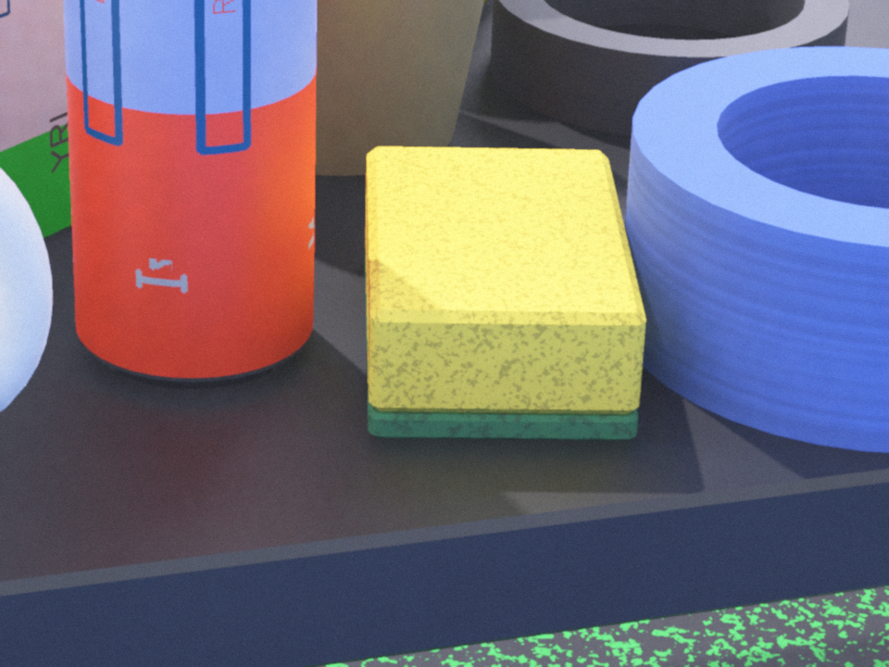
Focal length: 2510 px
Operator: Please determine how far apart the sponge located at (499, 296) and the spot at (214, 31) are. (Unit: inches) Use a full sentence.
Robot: The sponge located at (499, 296) and the spot at (214, 31) are 3.2 in apart.
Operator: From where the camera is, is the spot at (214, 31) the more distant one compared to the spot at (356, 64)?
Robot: no
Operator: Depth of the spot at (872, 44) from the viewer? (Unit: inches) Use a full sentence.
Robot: The spot at (872, 44) lies at roughly 29.4 in from the camera.
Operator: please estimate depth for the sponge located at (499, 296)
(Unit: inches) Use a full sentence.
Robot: The distance from the camera to the sponge located at (499, 296) comes out to 20.6 in.
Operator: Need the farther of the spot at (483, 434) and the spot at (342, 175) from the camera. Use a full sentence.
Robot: Seen from the camera, of the spot at (483, 434) and the spot at (342, 175) the further one is the spot at (342, 175).
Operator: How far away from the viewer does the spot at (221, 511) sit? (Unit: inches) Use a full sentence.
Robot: Looking through the camera, the spot at (221, 511) is about 19.8 in away.
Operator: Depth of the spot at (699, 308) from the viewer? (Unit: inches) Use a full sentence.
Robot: Judging by eye, the spot at (699, 308) is 21.2 in from the camera.
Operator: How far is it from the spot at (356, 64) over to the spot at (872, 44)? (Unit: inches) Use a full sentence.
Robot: Between the spot at (356, 64) and the spot at (872, 44), the distance is 7.5 in.
